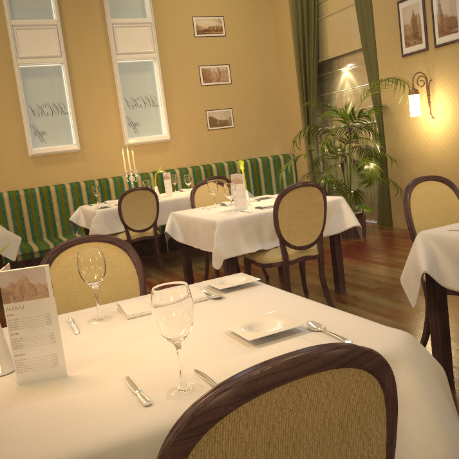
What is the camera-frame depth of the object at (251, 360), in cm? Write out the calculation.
Opposite edges: (202, 378), (316, 343)
Physical span across the view ≈ 26.9 cm
Span in the image = √((316 − 202)² + (378 − 343)²) = 119 px
Focal length ≈ 570 px
Distance = focal length × physical span / span in the image = 570 × 26.9 / 119 = 128.8 cm
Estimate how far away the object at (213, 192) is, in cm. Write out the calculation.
Opposite edges: (211, 179), (214, 207)
Physical span across the view ≈ 23.9 cm
Span in the image = √((214 − 211)² + (207 − 179)²) = 28 px
Distance = focal length × physical span / span in the image = 570 × 23.9 / 28 = 486.5 cm
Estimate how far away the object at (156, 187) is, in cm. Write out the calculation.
Opposite edges: (160, 165), (156, 192)
Physical span across the view ≈ 31.9 cm
Span in the image = √((160 − 156)² + (192 − 165)²) = 27 px
Distance = focal length × physical span / span in the image = 570 × 31.9 / 27 = 673.4 cm
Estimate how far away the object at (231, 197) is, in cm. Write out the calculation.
Opposite edges: (230, 183), (232, 213)
Physical span across the view ≈ 22.8 cm
Span in the image = √((232 − 230)² + (213 − 183)²) = 30 px
Distance = focal length × physical span / span in the image = 570 × 22.8 / 30 = 433.2 cm
